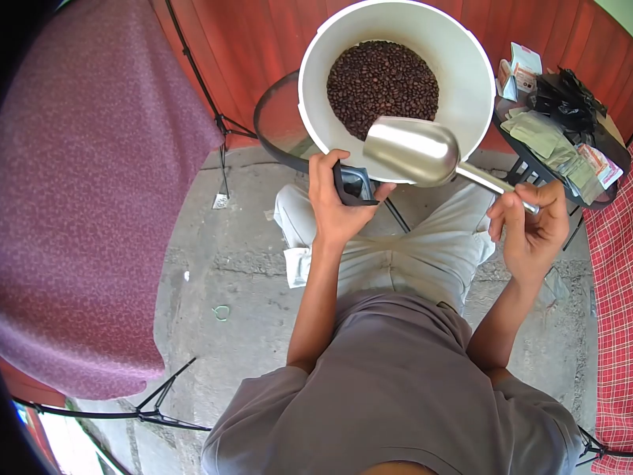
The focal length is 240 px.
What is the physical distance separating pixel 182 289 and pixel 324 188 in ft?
3.891

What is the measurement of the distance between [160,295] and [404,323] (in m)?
1.313

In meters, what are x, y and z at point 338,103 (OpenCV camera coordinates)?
(0.033, -0.236, 0.382)

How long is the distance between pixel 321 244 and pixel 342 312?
0.446 feet

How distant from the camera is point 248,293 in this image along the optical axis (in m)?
1.096

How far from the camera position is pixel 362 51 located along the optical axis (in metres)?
0.355

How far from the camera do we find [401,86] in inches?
14.04

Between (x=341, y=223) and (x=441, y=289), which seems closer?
(x=341, y=223)

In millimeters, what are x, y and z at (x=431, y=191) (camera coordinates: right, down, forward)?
(556, -227, 1080)

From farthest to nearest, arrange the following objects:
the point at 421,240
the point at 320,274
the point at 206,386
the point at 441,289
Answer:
the point at 206,386 > the point at 421,240 > the point at 441,289 > the point at 320,274

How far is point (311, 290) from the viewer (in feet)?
1.181

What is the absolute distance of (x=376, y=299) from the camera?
1.249 feet

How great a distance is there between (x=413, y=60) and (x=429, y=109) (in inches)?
4.36

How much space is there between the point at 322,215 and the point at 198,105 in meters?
1.049

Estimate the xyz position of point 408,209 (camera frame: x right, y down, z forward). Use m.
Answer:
(0.437, -0.136, 1.103)

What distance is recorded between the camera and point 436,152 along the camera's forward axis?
0.702 feet

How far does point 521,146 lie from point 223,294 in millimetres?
1283

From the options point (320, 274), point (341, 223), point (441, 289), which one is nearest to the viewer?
point (341, 223)

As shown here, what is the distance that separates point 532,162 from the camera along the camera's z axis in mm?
401

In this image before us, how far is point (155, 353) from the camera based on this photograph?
62.0cm

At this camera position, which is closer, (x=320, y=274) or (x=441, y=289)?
(x=320, y=274)

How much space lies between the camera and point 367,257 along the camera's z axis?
0.484 metres

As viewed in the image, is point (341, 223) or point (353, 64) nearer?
point (341, 223)
